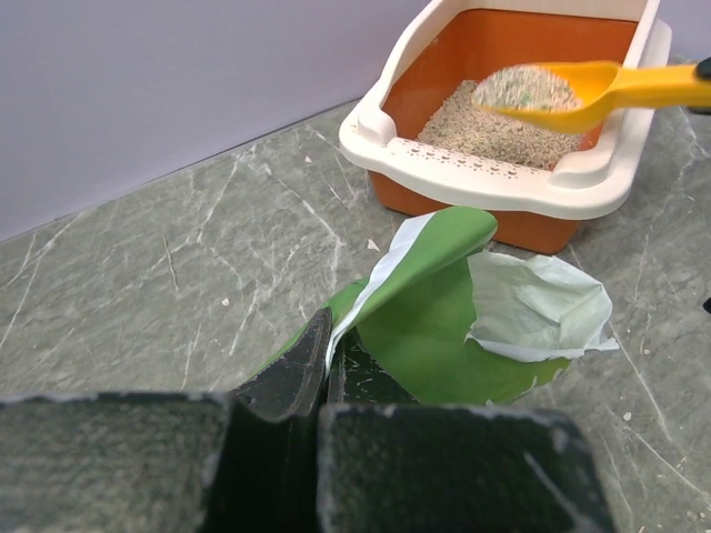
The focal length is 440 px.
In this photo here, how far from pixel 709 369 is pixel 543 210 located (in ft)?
0.643

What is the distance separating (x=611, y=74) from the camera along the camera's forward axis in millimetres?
332

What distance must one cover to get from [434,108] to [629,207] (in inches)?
11.25

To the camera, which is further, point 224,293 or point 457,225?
point 224,293

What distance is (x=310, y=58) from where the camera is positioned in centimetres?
66.3

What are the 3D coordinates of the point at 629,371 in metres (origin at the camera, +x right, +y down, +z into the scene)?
(0.240, 0.089, 0.375)

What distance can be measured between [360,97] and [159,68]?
0.326 m

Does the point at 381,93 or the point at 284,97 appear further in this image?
the point at 284,97

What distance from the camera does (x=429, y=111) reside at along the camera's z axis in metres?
0.610

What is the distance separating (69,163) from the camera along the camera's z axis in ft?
1.954

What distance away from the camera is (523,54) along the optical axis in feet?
2.058

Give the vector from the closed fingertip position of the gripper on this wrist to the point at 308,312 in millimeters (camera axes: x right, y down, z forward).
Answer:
(-42, 28, 311)

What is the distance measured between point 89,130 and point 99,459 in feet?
2.218

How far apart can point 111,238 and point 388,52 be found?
1.696 ft

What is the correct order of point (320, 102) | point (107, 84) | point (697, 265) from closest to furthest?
point (697, 265), point (107, 84), point (320, 102)

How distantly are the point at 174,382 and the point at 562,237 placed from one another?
16.16 inches

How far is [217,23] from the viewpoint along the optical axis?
0.568 meters

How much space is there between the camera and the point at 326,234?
528mm

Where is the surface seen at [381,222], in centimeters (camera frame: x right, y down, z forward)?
(3.3, -5.7, 52.9)

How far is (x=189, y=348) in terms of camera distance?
0.451 m

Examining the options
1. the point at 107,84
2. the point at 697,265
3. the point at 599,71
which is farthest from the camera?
the point at 107,84

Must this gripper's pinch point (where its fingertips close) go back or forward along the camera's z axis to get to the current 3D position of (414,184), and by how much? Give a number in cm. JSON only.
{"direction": "forward", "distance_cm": 26.5}

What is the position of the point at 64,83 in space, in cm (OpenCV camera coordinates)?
(-35.9, -23.0, 53.3)

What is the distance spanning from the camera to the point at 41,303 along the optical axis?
519 mm

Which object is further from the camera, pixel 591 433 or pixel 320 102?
pixel 320 102

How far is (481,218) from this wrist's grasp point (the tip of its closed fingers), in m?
0.058

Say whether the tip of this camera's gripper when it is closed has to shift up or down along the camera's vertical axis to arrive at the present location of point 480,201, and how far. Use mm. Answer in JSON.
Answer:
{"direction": "up", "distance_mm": 78}
